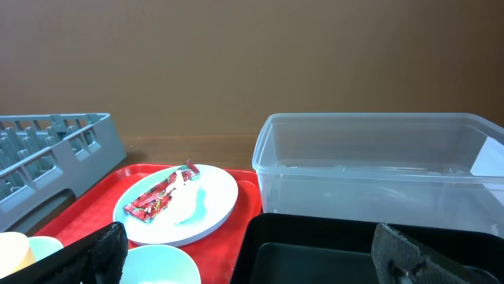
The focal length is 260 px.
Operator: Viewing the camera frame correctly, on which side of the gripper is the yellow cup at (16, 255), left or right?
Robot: left
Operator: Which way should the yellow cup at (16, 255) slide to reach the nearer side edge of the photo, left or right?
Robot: left
